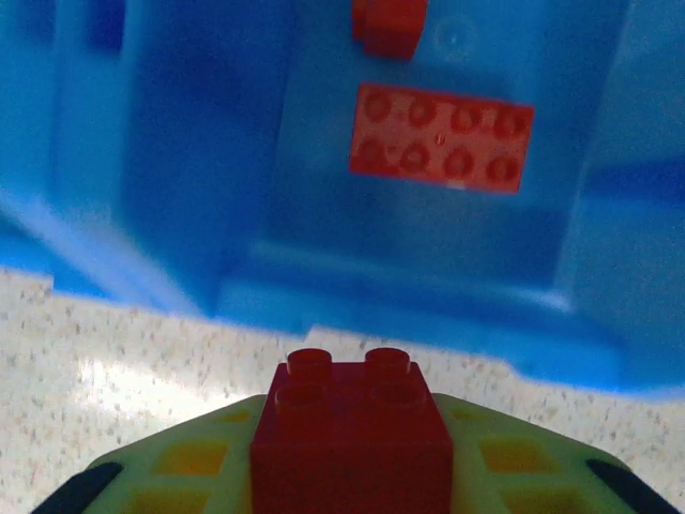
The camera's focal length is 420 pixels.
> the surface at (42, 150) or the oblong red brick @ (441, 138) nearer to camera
the surface at (42, 150)
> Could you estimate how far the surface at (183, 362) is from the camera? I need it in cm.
19.2 centimetres
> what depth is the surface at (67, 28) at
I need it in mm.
64 millimetres
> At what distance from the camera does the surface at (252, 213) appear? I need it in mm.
153 millimetres
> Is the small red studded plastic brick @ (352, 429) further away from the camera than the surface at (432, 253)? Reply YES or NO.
NO
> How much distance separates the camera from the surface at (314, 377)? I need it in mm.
83 millimetres
